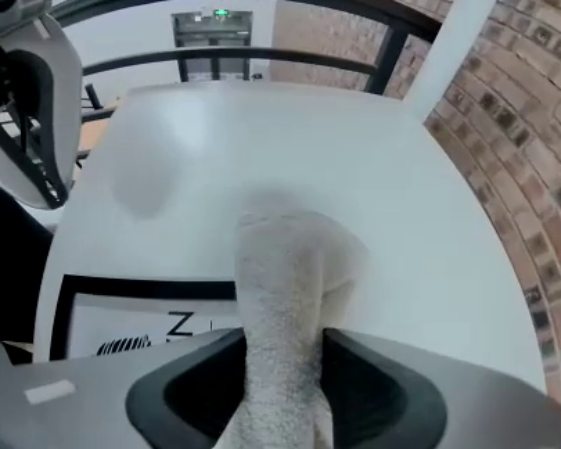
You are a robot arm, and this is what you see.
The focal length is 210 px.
| Euclidean the surface at (220, 265)–the pale folded cloth at (286, 295) | 4.4in |
| further back: the surface at (431, 165) or the surface at (118, 318) | the surface at (431, 165) |
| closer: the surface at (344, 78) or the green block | green block not found |
